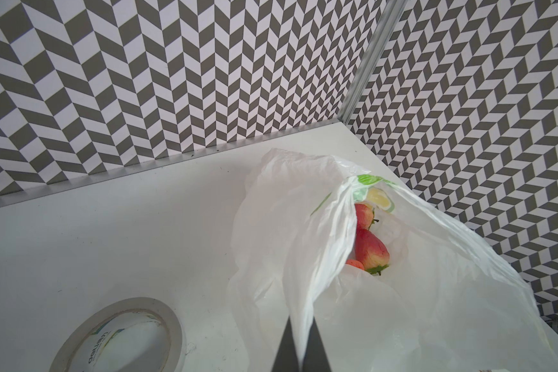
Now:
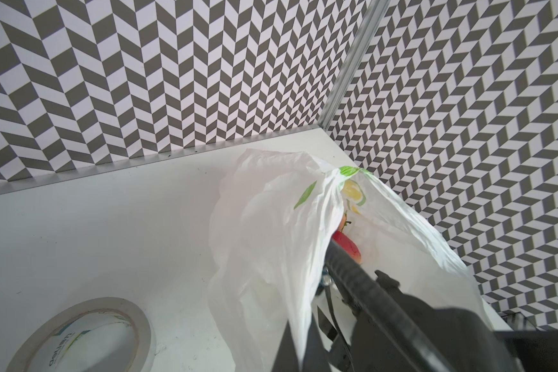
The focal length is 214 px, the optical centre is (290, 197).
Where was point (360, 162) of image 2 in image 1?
[383, 156]
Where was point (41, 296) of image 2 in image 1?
[79, 295]
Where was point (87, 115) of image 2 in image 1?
[116, 117]
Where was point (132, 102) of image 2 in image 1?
[157, 103]
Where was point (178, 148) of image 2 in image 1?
[200, 148]
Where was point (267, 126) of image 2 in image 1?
[287, 122]
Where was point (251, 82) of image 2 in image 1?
[271, 78]
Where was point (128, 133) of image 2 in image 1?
[154, 134]
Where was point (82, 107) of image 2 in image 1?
[111, 110]
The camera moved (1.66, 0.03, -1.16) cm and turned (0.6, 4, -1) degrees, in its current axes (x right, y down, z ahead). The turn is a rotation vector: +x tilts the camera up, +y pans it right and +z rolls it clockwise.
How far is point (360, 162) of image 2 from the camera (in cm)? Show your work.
In image 1: (383, 156)
Lens distortion: small
Corrected for the turn = (383, 156) rotated by (-0.6, -4, 1) degrees = (366, 161)
Shift in x = 366 - 360 = 6 px, too small to triangulate
Depth by eye ~ 69.6 cm
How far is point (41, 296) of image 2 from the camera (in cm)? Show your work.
In image 1: (79, 295)
Lens distortion: small, but non-square pixels can throw off triangulation
Depth by eye ~ 25.0 cm
